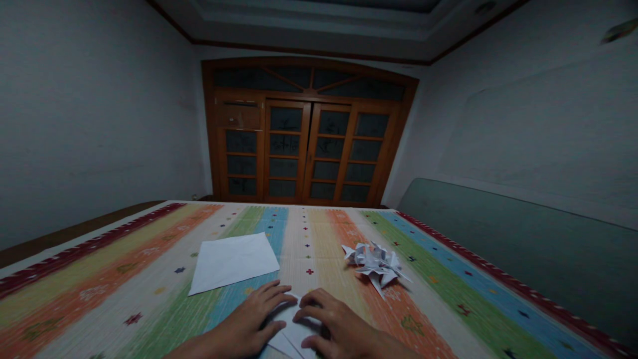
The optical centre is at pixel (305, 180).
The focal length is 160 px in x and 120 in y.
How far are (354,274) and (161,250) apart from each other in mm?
600

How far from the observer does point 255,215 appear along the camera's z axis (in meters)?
0.768

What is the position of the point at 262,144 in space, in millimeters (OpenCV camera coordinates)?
(-594, -660, 2132)

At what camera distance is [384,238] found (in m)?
0.639

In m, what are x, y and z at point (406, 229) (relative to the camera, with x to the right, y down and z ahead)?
(0.483, 0.307, 0.736)

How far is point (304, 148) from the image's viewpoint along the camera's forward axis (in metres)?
2.198

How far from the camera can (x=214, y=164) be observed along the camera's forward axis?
2.255 metres

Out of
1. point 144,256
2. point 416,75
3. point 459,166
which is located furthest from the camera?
point 416,75

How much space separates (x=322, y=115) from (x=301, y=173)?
1.076m

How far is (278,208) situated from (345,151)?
66.03 inches

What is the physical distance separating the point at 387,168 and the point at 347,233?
6.710 ft

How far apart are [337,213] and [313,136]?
5.376ft

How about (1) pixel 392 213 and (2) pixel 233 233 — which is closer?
(2) pixel 233 233

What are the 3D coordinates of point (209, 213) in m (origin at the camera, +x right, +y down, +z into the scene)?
(-0.468, 0.214, 0.755)

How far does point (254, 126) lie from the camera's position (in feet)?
6.479

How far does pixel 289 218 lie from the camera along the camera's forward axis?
758 millimetres

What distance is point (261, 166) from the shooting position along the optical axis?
227.1cm

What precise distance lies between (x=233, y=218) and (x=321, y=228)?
41.0 cm

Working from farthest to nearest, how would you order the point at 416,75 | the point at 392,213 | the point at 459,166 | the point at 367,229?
1. the point at 416,75
2. the point at 459,166
3. the point at 392,213
4. the point at 367,229

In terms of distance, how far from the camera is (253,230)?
2.059 ft

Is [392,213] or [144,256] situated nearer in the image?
[144,256]

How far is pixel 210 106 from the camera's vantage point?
6.202 feet

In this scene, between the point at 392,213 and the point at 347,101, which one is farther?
the point at 347,101
